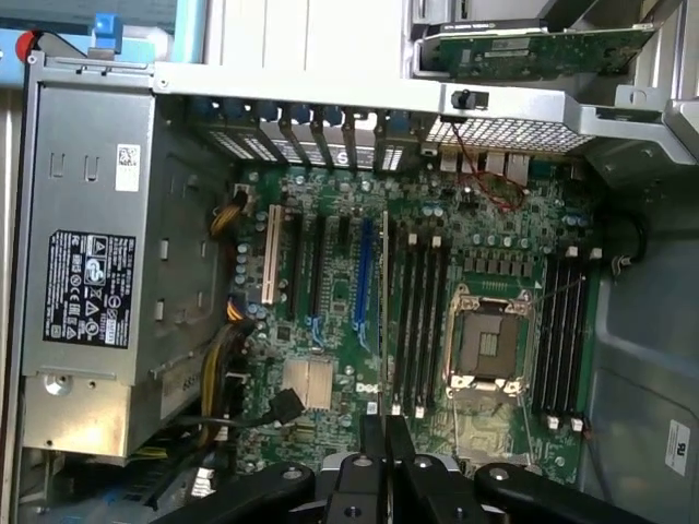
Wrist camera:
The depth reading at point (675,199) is 11.3 in.
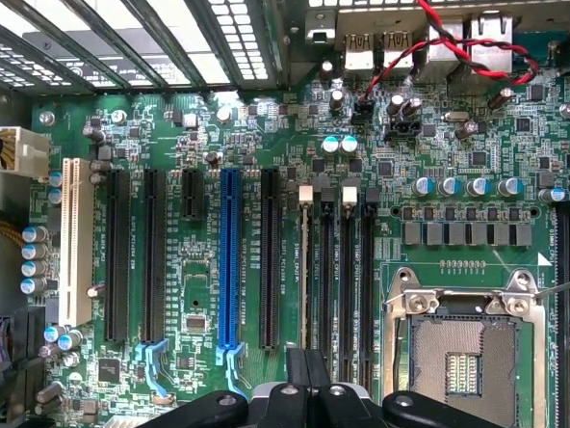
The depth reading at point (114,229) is 7.7 in.
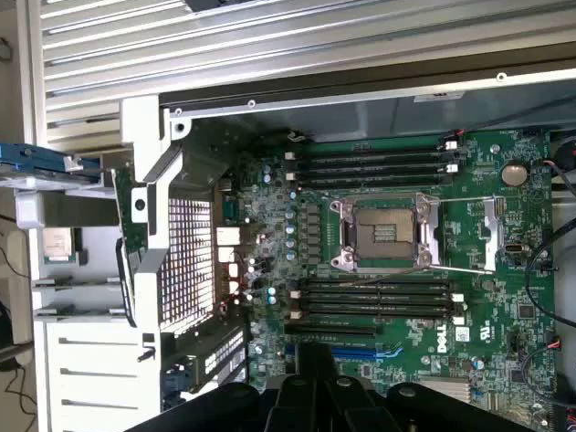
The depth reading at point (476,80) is 7.5 in.
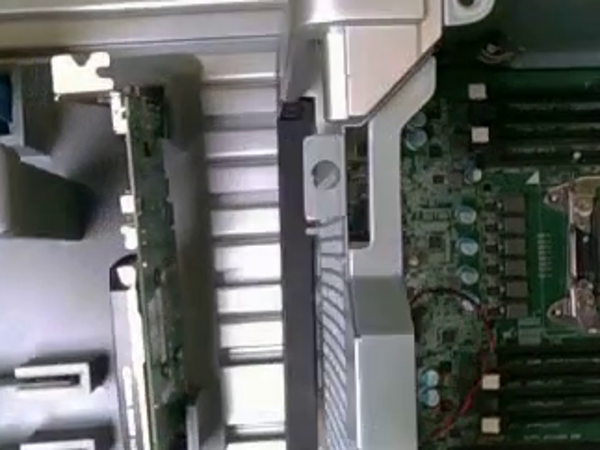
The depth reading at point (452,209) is 14.2 in.
